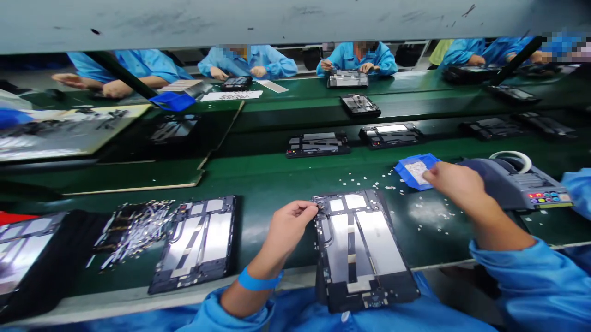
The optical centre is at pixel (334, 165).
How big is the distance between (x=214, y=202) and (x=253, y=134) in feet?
1.600

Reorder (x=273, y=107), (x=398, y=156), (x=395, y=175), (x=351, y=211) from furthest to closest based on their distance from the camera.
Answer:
(x=273, y=107) → (x=398, y=156) → (x=395, y=175) → (x=351, y=211)

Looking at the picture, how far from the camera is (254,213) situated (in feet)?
1.435

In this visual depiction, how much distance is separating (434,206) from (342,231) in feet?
1.054

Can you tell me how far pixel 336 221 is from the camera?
315mm

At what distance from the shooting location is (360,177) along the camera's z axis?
0.501 metres

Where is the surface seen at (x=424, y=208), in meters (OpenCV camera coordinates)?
(0.270, 0.169, 0.438)

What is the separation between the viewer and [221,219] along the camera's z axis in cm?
39.7

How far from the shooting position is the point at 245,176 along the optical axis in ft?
1.671

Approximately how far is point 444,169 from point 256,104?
0.952m

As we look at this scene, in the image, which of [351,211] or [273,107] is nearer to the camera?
[351,211]

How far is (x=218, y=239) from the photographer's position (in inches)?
14.46

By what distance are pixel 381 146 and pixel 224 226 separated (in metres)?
0.603

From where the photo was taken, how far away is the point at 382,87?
3.281 ft

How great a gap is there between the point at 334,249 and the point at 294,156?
1.339 feet

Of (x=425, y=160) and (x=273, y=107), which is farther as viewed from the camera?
(x=273, y=107)

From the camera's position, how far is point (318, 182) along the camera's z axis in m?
0.486

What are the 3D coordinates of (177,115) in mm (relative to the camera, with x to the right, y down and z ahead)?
(-673, -287, 630)

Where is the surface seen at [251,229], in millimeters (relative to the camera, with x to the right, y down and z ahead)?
(-235, 239, 416)

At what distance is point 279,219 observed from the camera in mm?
273

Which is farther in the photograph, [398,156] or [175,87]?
[175,87]

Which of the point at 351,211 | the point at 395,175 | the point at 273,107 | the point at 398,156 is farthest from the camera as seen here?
the point at 273,107

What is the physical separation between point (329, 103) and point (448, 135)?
634 mm
